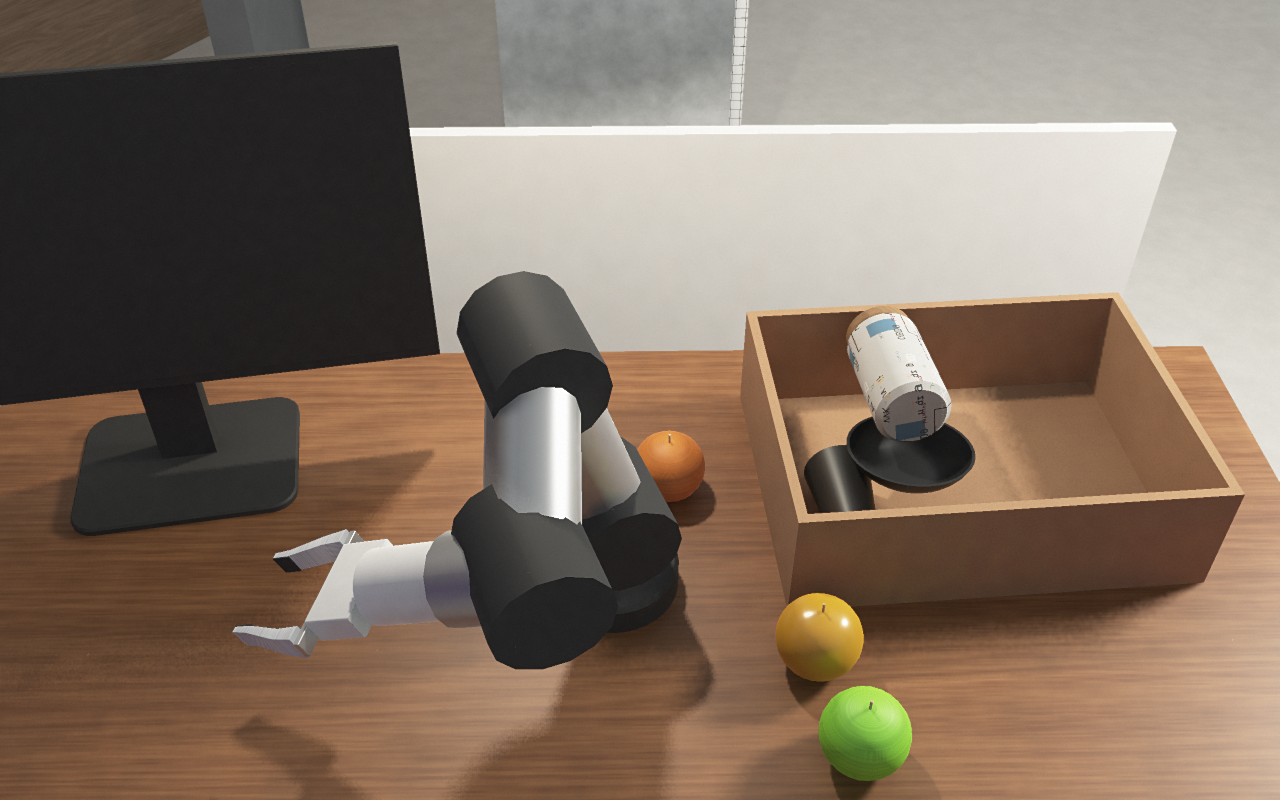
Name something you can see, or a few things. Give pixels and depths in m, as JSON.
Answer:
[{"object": "jar", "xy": [897, 375], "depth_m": 1.178}]

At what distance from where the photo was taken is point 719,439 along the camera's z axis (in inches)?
52.07

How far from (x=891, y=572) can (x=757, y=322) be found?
30.2cm

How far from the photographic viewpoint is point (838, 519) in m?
1.073

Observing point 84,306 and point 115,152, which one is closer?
point 115,152

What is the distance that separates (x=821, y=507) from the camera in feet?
3.921

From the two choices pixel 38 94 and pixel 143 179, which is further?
pixel 143 179

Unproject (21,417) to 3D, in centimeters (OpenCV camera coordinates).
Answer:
(-67.3, 1.9, 134.7)

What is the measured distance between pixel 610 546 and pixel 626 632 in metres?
0.114

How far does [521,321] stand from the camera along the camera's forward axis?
3.025ft

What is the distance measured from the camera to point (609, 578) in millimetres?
1085

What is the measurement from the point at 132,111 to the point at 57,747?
0.535 m

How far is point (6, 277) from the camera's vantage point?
1102 millimetres

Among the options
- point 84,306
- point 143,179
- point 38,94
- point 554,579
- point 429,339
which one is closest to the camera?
point 554,579

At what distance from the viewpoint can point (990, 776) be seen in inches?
40.21

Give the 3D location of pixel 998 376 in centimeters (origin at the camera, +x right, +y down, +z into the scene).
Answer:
(39.7, -2.6, 137.3)

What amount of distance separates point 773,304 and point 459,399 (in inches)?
20.55

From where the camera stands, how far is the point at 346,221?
1129mm
